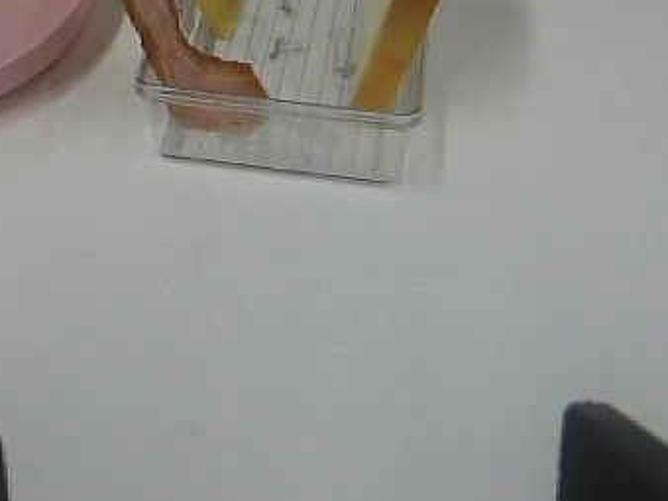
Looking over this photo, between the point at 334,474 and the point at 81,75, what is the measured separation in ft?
0.855

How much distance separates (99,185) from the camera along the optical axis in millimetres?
466

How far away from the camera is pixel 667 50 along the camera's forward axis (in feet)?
1.818

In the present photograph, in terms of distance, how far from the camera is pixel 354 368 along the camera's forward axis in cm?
41.2

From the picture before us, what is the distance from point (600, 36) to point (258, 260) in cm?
24.8

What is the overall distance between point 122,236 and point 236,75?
9.3 cm

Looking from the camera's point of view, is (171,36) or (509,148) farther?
(509,148)

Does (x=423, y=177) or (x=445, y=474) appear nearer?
(x=445, y=474)

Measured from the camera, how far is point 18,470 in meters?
0.373

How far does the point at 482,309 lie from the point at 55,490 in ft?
0.634

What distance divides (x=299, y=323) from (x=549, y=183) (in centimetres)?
14.8

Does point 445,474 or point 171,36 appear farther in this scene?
point 171,36

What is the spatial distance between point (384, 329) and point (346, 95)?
0.147 m

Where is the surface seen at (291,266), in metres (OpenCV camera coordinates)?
(-0.019, 0.007, 0.443)

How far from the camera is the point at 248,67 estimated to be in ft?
1.528

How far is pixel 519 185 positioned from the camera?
1.584ft

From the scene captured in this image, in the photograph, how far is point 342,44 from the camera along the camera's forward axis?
1.777ft

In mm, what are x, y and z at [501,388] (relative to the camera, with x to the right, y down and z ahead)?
(69, 56, 411)

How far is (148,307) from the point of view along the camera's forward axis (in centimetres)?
42.3

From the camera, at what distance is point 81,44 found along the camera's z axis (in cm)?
52.9

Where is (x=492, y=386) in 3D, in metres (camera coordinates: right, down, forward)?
(0.065, 0.056, 0.411)

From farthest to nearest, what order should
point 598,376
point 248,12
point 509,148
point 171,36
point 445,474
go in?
point 248,12 > point 509,148 > point 171,36 > point 598,376 > point 445,474

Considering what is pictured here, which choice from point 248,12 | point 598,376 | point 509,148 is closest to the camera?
point 598,376
